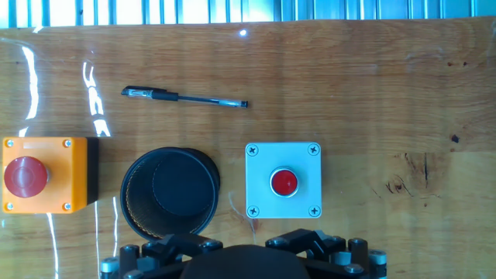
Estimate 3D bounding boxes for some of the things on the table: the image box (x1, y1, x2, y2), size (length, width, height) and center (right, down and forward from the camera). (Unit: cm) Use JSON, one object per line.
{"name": "orange emergency stop box", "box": [2, 137, 98, 214], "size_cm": [7.5, 7.5, 8.8], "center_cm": [-21.0, 3.6, 37.6]}

